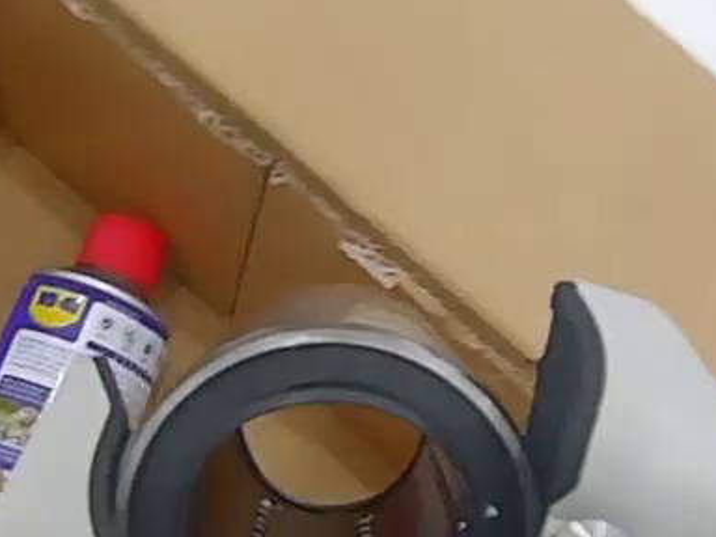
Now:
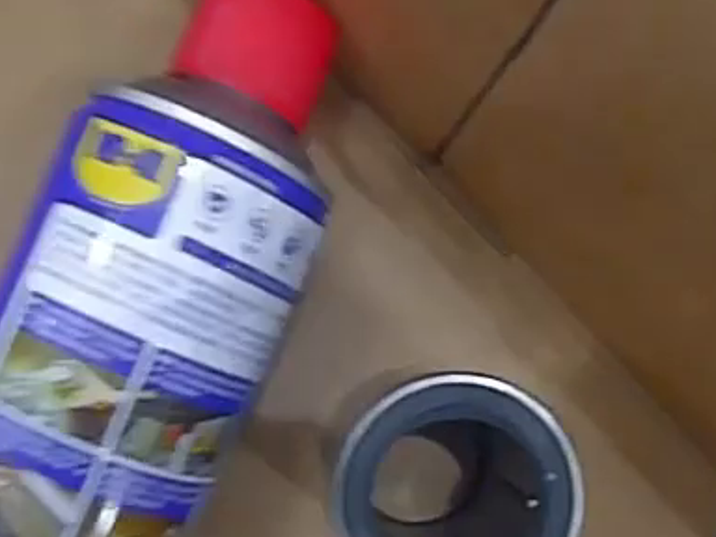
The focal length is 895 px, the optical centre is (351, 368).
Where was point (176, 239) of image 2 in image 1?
[86, 343]
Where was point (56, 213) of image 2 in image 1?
[19, 333]
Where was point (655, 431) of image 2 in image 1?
[376, 464]
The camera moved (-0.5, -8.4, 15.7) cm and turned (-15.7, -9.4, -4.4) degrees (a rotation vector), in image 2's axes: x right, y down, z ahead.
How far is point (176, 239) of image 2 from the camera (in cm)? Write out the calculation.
Same point in image 1: (86, 343)
Lens distortion: small
Corrected for the turn = (86, 343) rotated by (15.7, 9.4, 4.4) degrees = (244, 79)
Shift in y = 79 − 239 = -160 px
Pixels from centre = 79 − 368 = -289 px
Depth = (focal length × move down − pixels from centre × move ahead) / shift = (895 × (-8.4) − (-289) × 15.7) / (-160) = (-7518 − (-4537.3)) / (-160) = -2980.7 / (-160) = 18.6 cm
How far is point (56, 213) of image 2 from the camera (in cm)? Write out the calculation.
Same point in image 1: (19, 333)
Lens distortion: small
Corrected for the turn = (19, 333) rotated by (15.7, 9.4, 4.4) degrees = (179, 65)
Shift in y = 65 − 213 = -148 px
Pixels from centre = 65 − 368 = -303 px
Depth = (focal length × move down − pixels from centre × move ahead) / shift = (895 × (-8.4) − (-303) × 15.7) / (-148) = (-7518 − (-4757.1)) / (-148) = -2760.9 / (-148) = 18.7 cm
